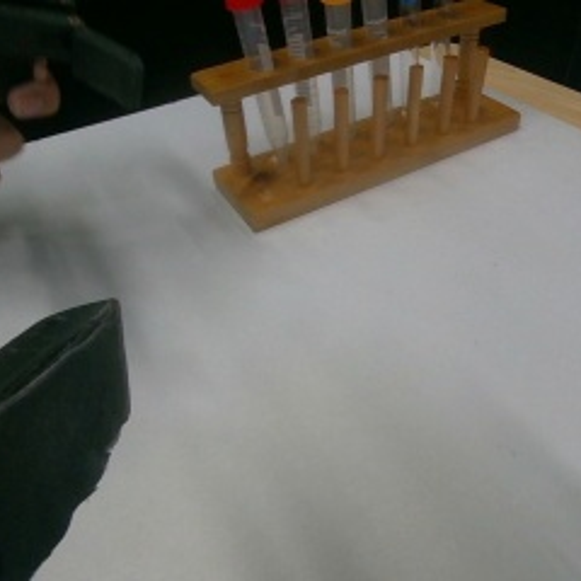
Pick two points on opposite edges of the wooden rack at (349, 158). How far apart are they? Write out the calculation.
Actual span ≈ 19.4 cm
Edges: (231, 149), (482, 83)
Apparent span = √((482 - 231)² + (149 - 83)²) = 260 px
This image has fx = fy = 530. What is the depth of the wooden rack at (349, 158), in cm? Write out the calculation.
Depth = focal length × actual span / apparent span = 530 × 19.4 / 260 = 39.5 cm
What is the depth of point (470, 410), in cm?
24.4
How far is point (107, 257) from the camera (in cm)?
33.5
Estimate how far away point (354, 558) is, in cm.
20.1
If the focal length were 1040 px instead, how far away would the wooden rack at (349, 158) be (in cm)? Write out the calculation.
Depth = focal length × actual span / apparent span = 1040 × 19.4 / 260 = 77.6 cm
